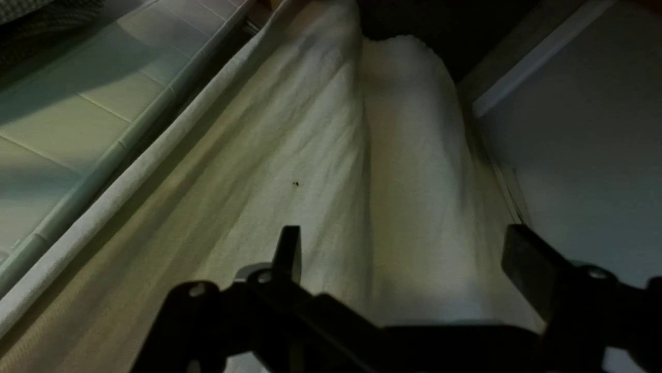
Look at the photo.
point (611,158) distance from lens	82.3 centimeters.
point (569,122) depth estimate	99.4 centimeters.
point (249,96) vs point (325,225) farther	Point (249,96).
point (34,294) camera depth	21.3 centimeters.
lens-to-point (2,318) distance	19.9 centimeters.
measured depth of point (495,315)	47.8 centimeters.
point-to-point distance point (249,96)–point (495,315)	43.1 centimeters.
